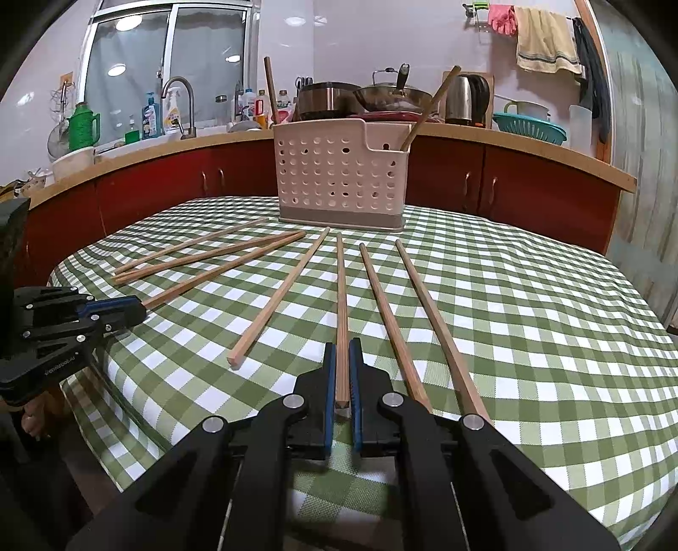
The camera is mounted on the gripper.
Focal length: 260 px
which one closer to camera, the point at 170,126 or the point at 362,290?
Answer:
The closer one is the point at 362,290.
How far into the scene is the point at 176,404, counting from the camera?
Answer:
Roughly 106mm from the viewpoint.
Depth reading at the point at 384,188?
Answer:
303mm from the camera.
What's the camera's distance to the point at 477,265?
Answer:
Roughly 246mm.
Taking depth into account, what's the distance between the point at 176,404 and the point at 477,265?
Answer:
About 281mm.
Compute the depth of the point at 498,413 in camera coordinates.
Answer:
Looks like 102mm.
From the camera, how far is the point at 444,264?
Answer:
Depth: 248mm.
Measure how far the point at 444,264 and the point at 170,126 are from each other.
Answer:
Around 1459mm, point to point.
